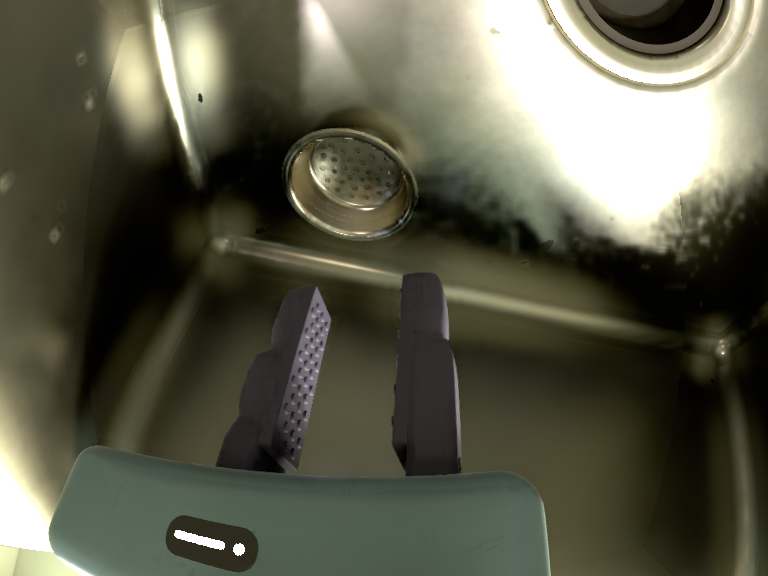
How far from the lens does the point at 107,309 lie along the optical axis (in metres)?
0.185

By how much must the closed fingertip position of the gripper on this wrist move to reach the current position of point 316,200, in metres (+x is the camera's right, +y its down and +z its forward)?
(-0.049, -0.057, 0.116)

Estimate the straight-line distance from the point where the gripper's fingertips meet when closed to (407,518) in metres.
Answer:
0.077

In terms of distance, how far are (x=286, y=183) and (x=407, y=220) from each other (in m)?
0.074

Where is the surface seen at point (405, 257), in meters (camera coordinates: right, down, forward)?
(0.016, -0.022, 0.277)

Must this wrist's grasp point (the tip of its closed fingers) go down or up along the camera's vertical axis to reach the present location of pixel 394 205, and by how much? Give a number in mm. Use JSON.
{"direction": "up", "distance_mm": 52}

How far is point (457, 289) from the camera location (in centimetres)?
28.9

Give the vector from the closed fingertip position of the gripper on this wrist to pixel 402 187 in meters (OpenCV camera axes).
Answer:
(0.005, -0.062, 0.105)

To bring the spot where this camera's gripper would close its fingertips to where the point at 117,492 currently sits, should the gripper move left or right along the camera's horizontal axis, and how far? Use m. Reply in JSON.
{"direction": "left", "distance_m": 0.061}

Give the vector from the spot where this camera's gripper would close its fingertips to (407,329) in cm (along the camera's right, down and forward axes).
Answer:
(-0.1, 0.9, -2.3)

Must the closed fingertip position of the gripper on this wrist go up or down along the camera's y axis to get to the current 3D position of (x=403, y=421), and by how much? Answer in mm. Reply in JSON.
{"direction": "down", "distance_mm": 26}

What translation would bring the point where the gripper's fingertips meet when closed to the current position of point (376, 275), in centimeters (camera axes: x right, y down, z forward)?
(-1.2, -1.1, 17.5)

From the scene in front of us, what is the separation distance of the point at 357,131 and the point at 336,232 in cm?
7.5

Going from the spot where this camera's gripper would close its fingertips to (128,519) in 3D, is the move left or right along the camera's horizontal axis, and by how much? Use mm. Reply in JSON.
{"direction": "left", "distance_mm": 55}

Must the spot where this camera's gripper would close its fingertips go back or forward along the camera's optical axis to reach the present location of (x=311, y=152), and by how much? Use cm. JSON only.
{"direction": "forward", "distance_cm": 9.7}

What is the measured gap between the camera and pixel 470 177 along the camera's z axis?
8.30 inches

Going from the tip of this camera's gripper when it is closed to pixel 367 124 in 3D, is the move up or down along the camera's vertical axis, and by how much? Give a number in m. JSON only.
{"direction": "up", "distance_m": 0.091}

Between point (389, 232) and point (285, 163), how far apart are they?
0.074 meters

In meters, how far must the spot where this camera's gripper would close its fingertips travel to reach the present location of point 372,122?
0.120

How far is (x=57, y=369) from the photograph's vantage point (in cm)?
14.7
